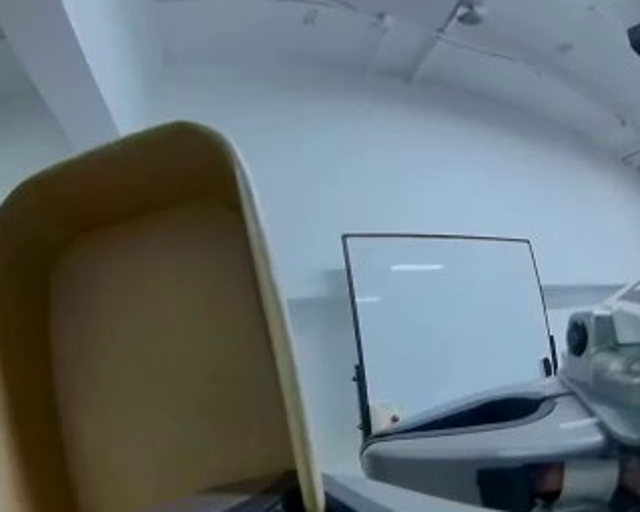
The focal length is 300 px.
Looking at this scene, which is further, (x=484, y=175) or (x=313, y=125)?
(x=484, y=175)

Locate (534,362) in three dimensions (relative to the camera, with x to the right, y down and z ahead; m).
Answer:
(1.189, 0.527, 1.401)

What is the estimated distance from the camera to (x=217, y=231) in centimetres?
13.7

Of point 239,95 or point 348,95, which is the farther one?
point 348,95

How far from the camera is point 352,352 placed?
1481 millimetres

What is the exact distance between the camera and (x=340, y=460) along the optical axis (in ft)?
4.123

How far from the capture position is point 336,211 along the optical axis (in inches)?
63.47

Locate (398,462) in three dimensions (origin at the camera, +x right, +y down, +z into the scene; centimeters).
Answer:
(3.0, 7.5, 9.4)

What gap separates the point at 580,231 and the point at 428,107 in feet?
5.502

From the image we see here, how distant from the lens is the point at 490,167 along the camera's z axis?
7.020 feet

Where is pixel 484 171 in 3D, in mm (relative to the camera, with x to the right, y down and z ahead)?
(1182, -646, 2100)

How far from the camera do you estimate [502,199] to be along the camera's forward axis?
2.047 metres

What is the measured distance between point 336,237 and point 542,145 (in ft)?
7.970

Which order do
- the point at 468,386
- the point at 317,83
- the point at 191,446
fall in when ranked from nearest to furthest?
the point at 191,446 < the point at 468,386 < the point at 317,83

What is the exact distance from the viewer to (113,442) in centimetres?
10.6

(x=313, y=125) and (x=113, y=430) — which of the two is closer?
(x=113, y=430)

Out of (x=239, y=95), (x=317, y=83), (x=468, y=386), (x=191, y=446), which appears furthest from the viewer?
(x=317, y=83)

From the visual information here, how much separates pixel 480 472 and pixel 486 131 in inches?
109.81

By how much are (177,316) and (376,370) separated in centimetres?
117.2

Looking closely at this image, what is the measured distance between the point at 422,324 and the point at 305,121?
52.80 inches

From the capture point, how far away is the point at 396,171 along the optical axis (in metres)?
1.841

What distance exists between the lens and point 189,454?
0.343 feet

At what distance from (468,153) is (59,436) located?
2496 millimetres
